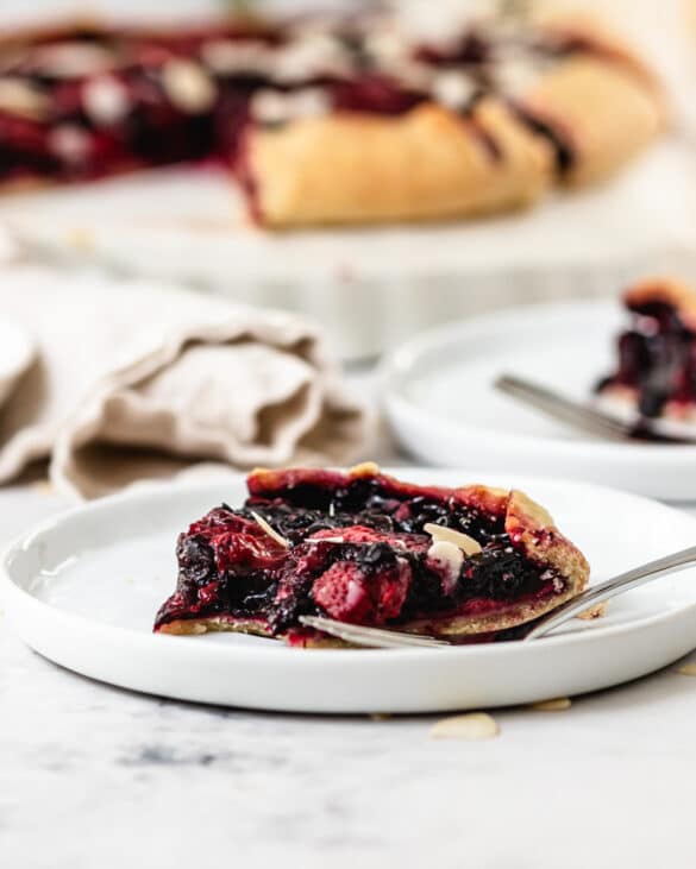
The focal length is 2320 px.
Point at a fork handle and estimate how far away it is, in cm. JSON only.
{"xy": [562, 408], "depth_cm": 79.7}
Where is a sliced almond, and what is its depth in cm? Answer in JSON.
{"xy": [465, 728], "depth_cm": 53.1}
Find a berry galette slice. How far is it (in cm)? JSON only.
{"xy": [369, 558], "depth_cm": 55.4}
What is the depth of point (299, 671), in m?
0.529
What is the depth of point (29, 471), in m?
0.790
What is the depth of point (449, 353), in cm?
89.2
